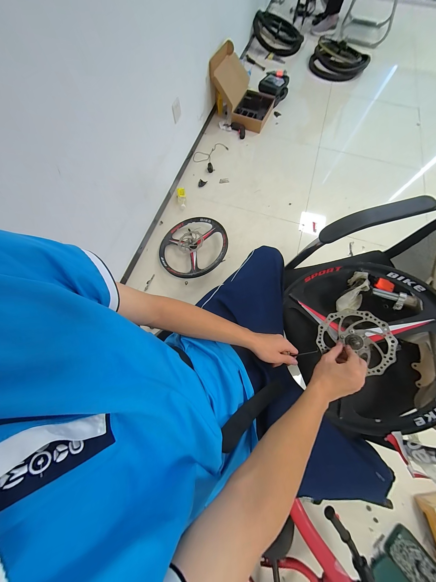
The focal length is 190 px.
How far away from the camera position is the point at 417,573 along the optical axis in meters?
0.699

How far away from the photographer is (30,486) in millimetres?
134

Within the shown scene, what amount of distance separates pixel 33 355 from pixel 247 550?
290 mm

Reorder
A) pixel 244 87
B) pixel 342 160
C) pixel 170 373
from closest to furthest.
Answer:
pixel 170 373 < pixel 342 160 < pixel 244 87

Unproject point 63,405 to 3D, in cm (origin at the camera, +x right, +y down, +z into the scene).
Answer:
(-13.8, 10.3, 16.6)

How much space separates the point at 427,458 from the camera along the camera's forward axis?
355 millimetres

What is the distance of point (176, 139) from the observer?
129.5cm

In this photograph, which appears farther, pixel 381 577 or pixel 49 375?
pixel 381 577

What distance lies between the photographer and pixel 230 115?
5.117 feet

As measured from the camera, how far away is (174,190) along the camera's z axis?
4.414 feet

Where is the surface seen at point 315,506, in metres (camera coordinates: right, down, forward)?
(0.398, 0.880, 0.757)

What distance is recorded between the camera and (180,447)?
0.872 ft

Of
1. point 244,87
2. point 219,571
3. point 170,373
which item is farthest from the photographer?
point 244,87

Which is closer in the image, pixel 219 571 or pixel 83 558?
pixel 83 558

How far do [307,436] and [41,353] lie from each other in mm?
388

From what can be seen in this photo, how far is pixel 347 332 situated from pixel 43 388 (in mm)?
548

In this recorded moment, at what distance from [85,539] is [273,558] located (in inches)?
38.77

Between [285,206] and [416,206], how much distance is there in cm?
93.1

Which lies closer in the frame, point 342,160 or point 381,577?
point 381,577

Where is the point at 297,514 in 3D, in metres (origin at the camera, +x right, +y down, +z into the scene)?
(0.296, 0.833, 0.691)

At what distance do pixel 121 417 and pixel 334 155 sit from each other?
1.952 meters

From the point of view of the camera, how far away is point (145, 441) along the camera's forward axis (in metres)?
0.229

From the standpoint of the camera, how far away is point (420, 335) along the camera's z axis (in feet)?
1.532
